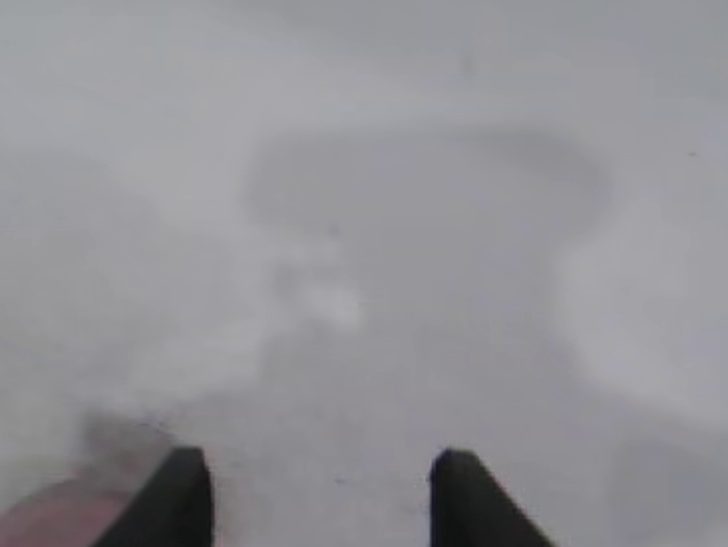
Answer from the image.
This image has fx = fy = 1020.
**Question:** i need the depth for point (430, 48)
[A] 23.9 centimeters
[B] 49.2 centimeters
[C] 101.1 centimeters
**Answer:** A

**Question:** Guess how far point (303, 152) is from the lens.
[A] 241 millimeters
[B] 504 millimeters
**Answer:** A

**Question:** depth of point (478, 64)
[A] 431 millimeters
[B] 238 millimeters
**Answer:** B

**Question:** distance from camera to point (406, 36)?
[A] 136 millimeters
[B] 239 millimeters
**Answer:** B

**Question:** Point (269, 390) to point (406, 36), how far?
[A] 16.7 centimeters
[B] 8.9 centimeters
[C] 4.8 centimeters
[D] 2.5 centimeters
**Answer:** B

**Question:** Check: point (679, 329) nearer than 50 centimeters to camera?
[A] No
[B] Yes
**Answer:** B

